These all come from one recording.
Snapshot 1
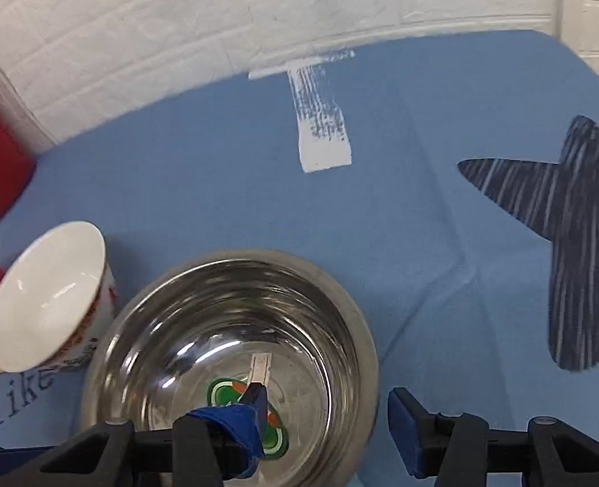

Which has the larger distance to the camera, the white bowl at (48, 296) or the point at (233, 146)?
the point at (233, 146)

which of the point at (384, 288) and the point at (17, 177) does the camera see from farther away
the point at (17, 177)

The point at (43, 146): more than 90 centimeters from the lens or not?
no

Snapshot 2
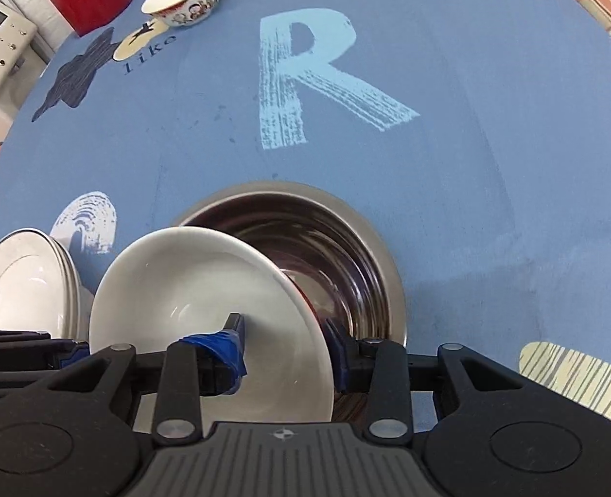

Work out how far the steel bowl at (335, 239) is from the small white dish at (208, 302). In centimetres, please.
6.2 centimeters

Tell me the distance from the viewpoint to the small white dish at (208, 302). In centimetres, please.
15.5 centimeters

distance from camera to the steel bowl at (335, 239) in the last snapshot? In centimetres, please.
15.3 centimeters

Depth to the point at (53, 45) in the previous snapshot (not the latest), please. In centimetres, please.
40.0 centimeters

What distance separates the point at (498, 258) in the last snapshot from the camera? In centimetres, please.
18.0 centimeters

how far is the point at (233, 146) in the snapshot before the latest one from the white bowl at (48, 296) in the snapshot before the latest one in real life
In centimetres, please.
19.4 centimeters

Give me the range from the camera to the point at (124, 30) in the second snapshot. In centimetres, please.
45.8 centimeters

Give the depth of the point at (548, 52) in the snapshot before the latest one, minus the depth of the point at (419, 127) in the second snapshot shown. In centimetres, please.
12.5 centimeters

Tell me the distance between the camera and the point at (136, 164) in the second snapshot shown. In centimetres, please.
29.1 centimeters

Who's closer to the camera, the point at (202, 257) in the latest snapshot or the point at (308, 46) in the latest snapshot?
the point at (202, 257) in the latest snapshot

